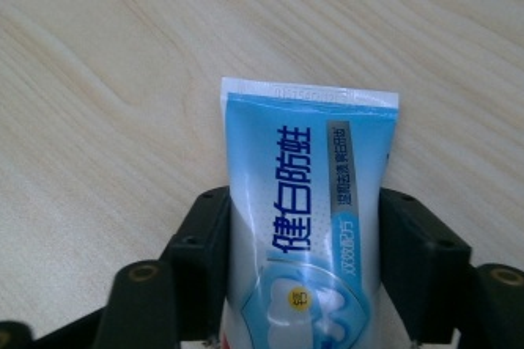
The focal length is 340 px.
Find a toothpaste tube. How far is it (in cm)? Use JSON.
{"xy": [309, 132], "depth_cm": 10.7}
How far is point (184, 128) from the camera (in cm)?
12.2
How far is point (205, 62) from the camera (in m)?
0.129
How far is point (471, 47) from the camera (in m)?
0.131
